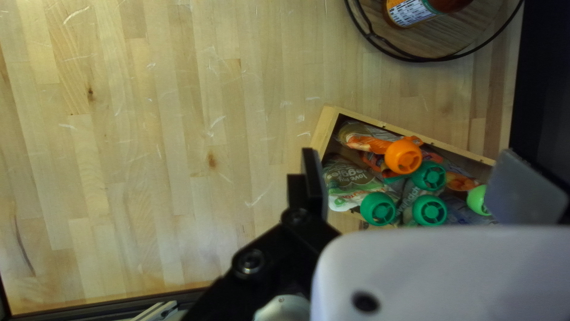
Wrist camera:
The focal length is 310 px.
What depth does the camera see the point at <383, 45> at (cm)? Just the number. 42.2
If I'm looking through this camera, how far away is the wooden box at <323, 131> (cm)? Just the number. 40.6
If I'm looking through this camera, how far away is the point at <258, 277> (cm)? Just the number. 10.0
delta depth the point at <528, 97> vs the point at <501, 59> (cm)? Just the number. 15.2
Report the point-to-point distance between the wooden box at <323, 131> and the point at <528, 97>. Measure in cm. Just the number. 48.7
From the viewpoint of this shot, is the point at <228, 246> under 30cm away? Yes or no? No.
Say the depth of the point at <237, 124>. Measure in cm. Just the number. 43.0
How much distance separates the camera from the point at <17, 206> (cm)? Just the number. 41.4
